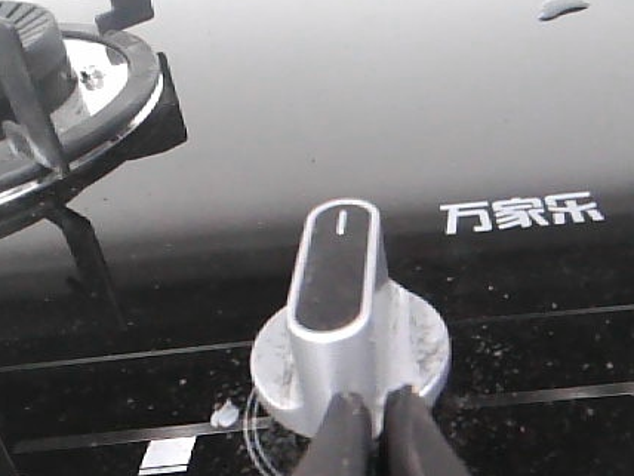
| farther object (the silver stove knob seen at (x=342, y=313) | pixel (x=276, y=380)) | pixel (x=276, y=380) |
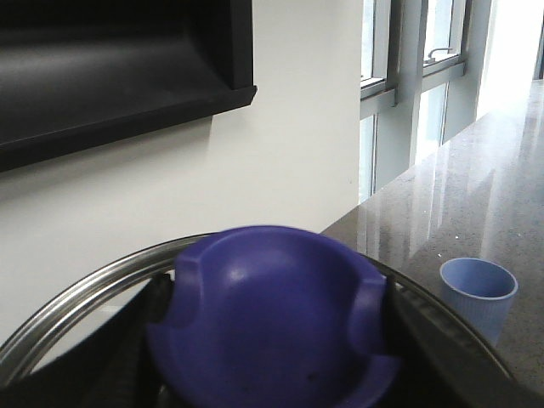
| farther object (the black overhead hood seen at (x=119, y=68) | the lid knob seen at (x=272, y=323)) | the black overhead hood |
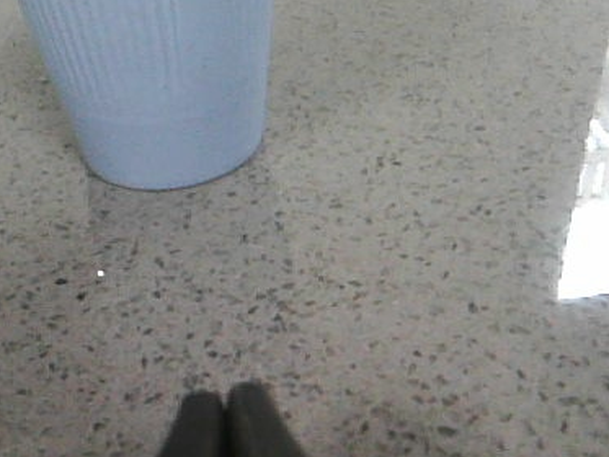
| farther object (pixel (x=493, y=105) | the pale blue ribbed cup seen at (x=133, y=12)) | pixel (x=493, y=105) |
